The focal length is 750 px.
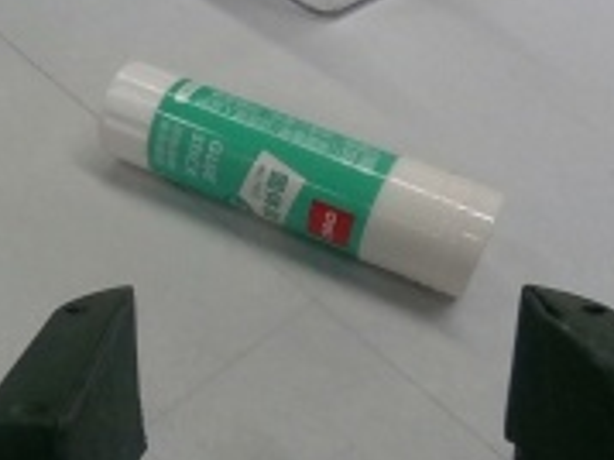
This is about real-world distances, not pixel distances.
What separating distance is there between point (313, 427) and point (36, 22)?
0.161 metres

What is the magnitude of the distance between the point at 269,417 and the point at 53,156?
9.5 cm

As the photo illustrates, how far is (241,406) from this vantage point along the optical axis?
0.502 feet

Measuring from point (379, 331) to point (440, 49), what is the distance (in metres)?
0.116

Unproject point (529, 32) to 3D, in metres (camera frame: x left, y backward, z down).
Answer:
(-0.074, -0.261, -0.065)

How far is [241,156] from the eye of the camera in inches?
6.80

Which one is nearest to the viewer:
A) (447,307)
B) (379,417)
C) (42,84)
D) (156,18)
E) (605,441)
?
(605,441)

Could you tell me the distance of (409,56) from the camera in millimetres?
244

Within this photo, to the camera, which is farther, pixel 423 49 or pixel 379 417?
pixel 423 49

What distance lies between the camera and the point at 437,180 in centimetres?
16.9

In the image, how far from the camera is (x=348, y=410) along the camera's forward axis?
0.510 ft

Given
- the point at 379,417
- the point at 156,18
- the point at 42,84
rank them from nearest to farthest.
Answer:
the point at 379,417, the point at 42,84, the point at 156,18

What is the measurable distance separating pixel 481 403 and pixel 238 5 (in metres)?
0.158

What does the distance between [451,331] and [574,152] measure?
7.9 cm

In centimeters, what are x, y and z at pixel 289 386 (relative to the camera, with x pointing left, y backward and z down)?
(0.4, -15.8, 3.3)

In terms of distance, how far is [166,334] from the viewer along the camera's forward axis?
0.533ft

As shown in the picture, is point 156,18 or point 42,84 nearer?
point 42,84

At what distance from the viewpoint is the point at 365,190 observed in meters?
0.167

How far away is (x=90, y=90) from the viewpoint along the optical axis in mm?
217

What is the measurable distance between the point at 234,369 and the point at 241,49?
11.7 cm

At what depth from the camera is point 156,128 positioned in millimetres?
178

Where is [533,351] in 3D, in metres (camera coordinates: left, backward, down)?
(-0.028, -0.092, 0.015)
